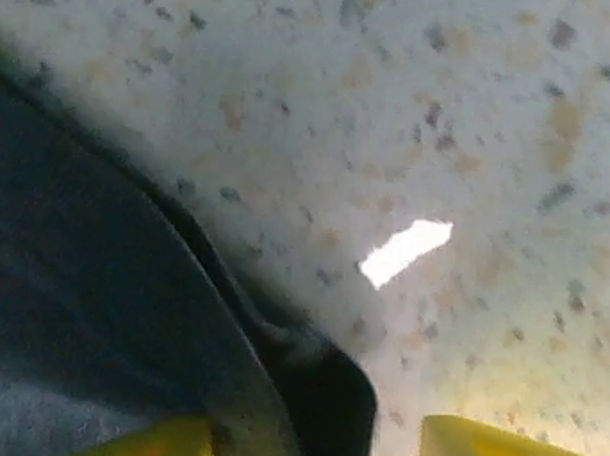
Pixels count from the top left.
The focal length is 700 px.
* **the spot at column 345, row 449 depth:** 3.9 inches
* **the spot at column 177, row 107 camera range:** 3.0 inches
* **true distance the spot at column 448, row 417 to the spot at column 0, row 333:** 2.3 inches
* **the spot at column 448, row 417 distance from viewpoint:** 3.5 inches
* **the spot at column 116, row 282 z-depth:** 3.4 inches
